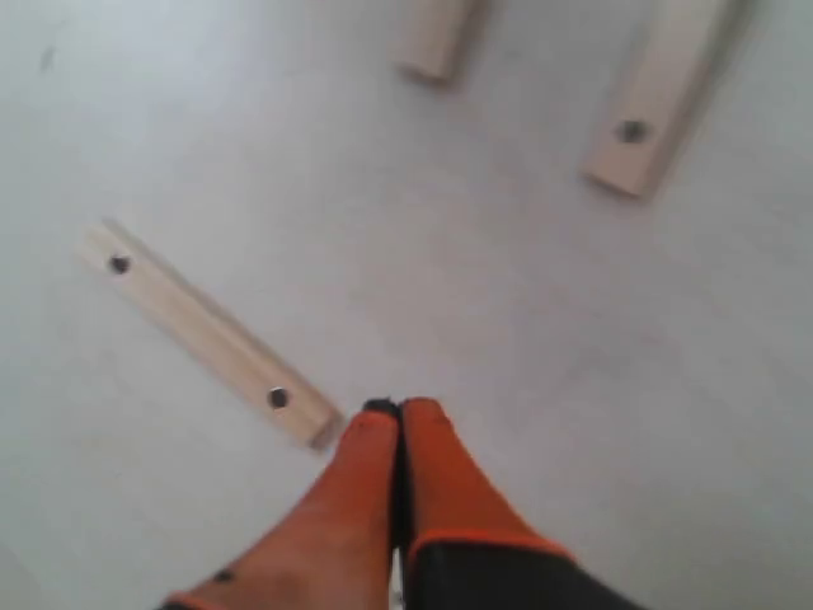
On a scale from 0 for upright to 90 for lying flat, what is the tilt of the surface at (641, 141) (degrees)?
About 67°
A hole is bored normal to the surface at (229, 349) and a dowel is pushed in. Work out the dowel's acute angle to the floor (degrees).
About 88°
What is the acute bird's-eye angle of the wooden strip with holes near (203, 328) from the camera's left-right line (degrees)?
About 37°
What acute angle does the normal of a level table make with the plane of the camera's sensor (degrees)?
About 80°
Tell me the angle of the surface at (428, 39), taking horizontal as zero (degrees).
About 0°
